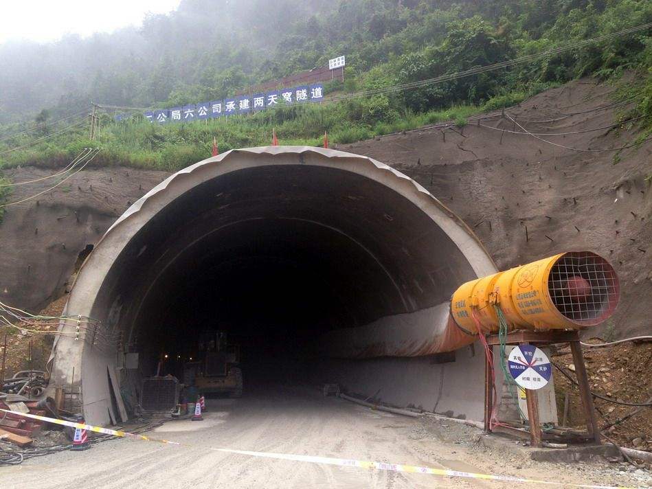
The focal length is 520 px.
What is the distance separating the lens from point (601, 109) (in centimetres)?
1656

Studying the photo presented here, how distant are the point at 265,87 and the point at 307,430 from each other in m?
39.6

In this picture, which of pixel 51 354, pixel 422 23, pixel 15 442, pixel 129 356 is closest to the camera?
pixel 15 442

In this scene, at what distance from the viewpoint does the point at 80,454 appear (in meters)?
7.93

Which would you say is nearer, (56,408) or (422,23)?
(56,408)

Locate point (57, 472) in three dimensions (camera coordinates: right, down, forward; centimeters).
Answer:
(-333, 284, 648)

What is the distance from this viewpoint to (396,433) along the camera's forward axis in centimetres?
1023

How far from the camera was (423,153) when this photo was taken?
19.2 metres

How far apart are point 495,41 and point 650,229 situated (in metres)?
15.7

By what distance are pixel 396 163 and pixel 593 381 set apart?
1127 centimetres

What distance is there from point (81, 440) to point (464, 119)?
16.8 m

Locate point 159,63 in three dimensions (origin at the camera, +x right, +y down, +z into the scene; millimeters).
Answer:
(-24375, -26436, 76204)

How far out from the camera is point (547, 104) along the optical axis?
61.5 feet

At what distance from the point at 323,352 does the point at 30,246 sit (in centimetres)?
1319

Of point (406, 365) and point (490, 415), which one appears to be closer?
point (490, 415)

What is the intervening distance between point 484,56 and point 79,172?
18.5m

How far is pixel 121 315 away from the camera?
477 inches

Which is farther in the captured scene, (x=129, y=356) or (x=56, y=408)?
(x=129, y=356)

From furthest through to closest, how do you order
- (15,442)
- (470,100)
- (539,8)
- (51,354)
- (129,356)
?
(539,8)
(470,100)
(129,356)
(51,354)
(15,442)

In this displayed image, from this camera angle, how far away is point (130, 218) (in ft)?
33.7

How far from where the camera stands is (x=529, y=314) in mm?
6920

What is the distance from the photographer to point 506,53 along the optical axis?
24.7 meters

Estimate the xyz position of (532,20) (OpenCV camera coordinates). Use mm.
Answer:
(11617, -12643, 29398)
